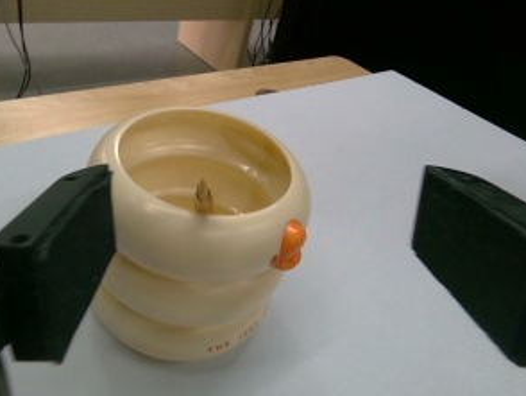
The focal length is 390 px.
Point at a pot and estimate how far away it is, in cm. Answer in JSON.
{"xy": [199, 235], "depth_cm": 14.5}
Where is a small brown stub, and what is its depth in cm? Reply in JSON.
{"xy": [203, 198], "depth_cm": 14.2}
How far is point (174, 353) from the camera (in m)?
0.187
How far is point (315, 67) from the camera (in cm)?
61.8
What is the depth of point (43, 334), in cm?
6.7
